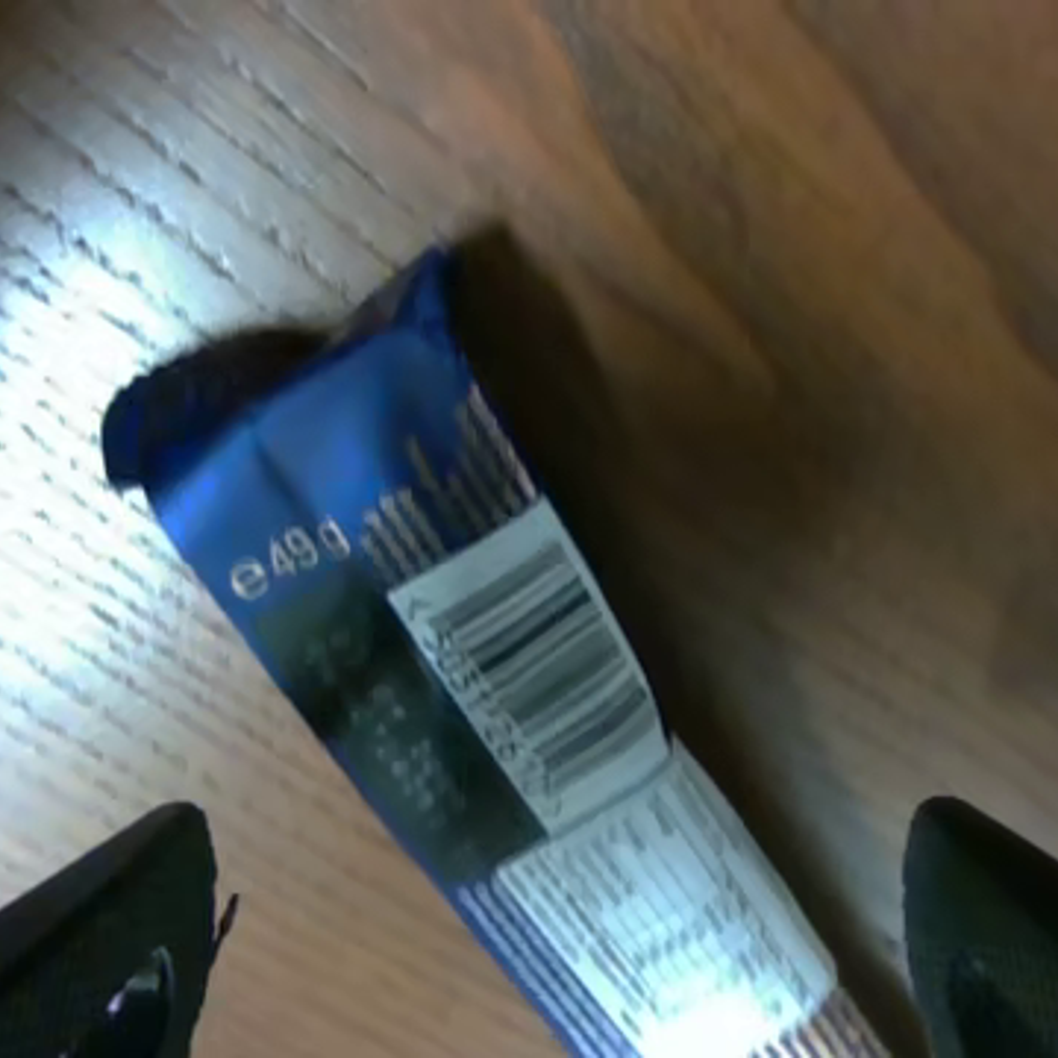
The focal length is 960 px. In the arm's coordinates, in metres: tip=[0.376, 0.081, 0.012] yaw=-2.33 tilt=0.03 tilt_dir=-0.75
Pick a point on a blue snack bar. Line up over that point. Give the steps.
Blue snack bar: at (471, 677)
Spot straight below the gripper: (544, 861)
Gap right in the image ≈ -0.007 m
Gap up in the image ≈ 0.021 m
Image right, in the arm's axes = (cos(yaw), sin(yaw)) = (cos(-2.33), sin(-2.33)) = (-0.688, -0.725)
Image up, in the arm's axes = (-sin(yaw), cos(yaw)) = (0.725, -0.688)
Move = gap right × image right + gap up × image up = -0.007 × (-0.688, -0.725) + 0.021 × (0.725, -0.688) = (0.020, -0.009) m
Goal = tip + move = (0.376, 0.081) + (0.020, -0.009) = (0.396, 0.072) m
Length of the move = √(0.020² + (-0.009)²) = 0.022 m
Lined up already (within 0.02 m)? 0.022 ≥ 0.02, so no
